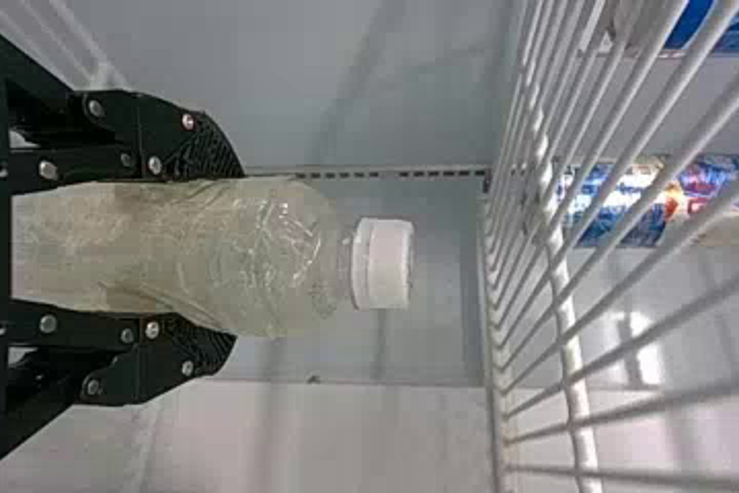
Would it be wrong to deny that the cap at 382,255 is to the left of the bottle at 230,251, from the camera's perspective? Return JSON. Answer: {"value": "no"}
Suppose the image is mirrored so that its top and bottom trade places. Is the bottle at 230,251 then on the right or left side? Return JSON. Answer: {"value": "left"}
